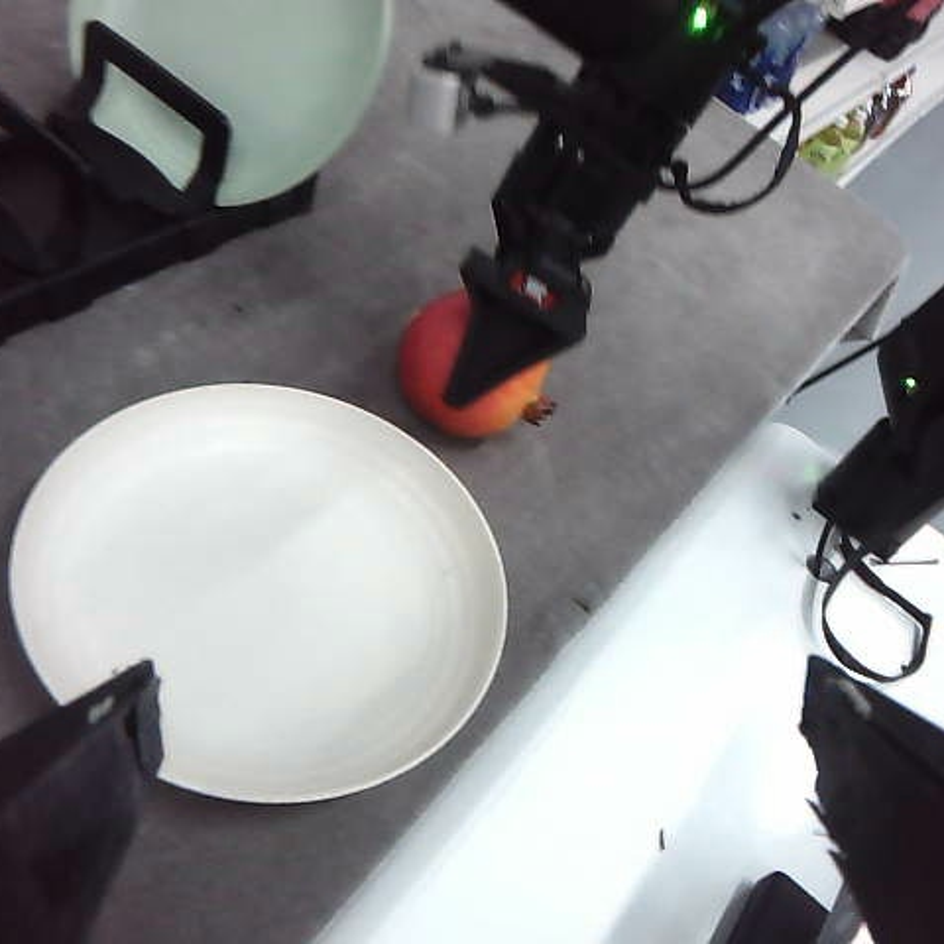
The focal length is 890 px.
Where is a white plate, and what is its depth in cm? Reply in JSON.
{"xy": [254, 539], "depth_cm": 40.9}
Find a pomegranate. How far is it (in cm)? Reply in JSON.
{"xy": [433, 335], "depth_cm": 46.0}
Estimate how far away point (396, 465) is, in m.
0.45
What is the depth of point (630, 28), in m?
0.34
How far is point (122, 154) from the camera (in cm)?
52.2
